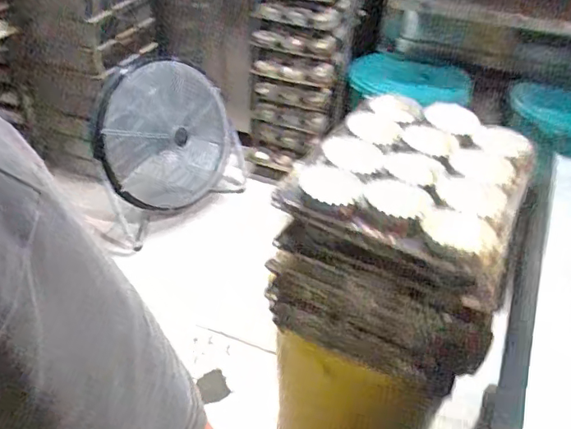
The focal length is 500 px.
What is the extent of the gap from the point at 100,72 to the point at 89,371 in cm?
161.6

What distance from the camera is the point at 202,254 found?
2241mm

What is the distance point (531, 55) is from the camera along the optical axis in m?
1.63

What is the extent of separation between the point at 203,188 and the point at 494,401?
1227mm

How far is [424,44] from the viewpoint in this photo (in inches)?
73.14

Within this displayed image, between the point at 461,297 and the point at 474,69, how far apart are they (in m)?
1.29

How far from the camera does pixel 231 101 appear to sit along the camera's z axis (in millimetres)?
1981

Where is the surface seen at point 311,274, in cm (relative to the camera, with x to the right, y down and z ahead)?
(4.1, 9.5, 78.4)

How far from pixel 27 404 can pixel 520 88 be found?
1.81 meters

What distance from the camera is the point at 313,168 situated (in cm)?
77.8

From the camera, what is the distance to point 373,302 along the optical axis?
75.1cm

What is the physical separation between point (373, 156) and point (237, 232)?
1399mm

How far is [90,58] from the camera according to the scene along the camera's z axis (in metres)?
1.61

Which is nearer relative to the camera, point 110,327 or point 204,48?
point 110,327

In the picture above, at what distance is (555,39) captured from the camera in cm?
155.5

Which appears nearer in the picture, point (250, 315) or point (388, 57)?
point (388, 57)

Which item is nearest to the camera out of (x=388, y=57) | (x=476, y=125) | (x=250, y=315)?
(x=476, y=125)

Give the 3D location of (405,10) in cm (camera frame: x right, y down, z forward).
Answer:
(39.6, -67.4, 167.4)

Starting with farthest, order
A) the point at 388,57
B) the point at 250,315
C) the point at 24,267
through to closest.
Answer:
1. the point at 250,315
2. the point at 388,57
3. the point at 24,267

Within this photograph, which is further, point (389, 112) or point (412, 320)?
point (389, 112)

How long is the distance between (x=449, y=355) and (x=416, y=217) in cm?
22.4

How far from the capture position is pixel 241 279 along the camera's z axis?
222.7 cm

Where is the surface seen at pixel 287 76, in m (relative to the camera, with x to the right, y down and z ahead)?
(0.006, -0.486, 1.774)
